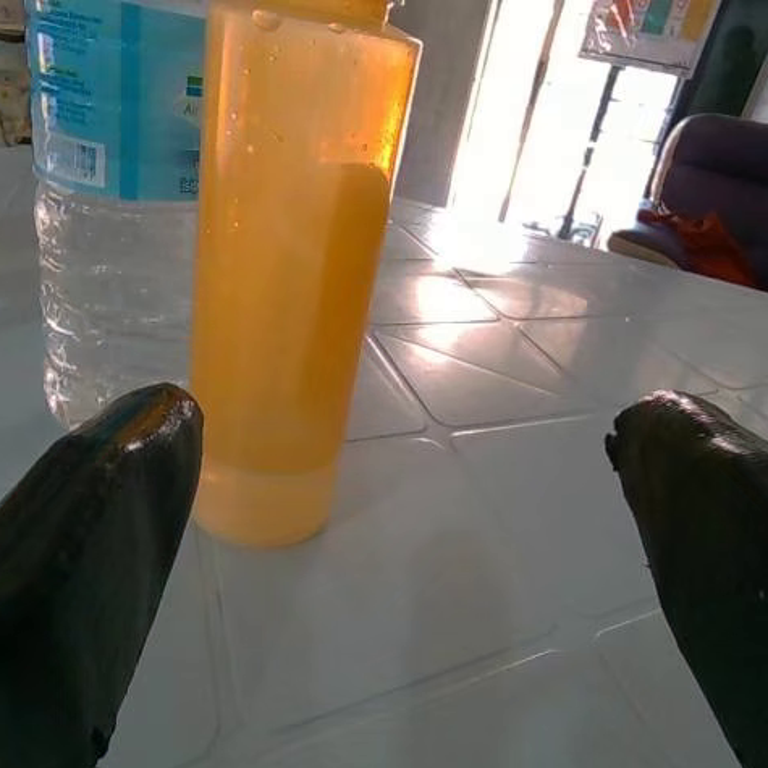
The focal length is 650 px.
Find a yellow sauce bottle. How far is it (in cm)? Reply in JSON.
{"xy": [309, 76], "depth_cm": 13.9}
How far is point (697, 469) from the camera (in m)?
0.080
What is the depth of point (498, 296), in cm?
47.7
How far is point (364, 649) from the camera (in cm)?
17.5
